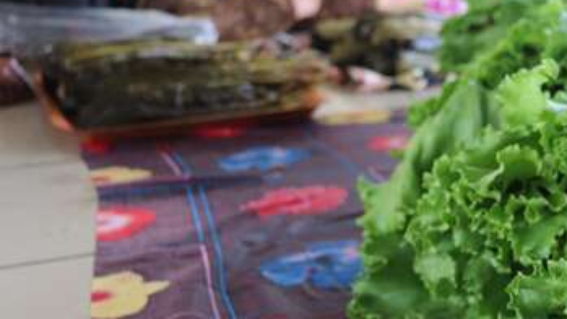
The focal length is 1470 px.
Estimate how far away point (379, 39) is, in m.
2.61
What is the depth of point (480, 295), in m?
1.44
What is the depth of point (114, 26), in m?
2.62
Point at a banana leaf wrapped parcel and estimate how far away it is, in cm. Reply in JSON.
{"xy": [176, 80], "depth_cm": 220.1}
